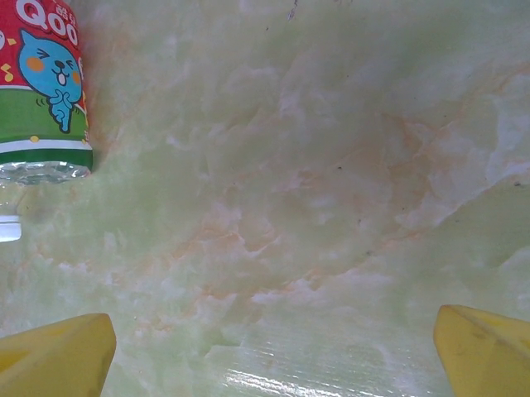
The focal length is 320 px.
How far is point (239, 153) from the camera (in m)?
0.178
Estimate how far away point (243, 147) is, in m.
0.177
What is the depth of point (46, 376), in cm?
6.8
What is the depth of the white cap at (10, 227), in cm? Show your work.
True size ~ 1.9 cm
Endpoints: (10, 216), (10, 241)
Size in pixels = 241 - 216 = 25 px
Distance from the camera = focal length * true size / size in pixels = 320 * 1.9 / 25 = 24.3 cm
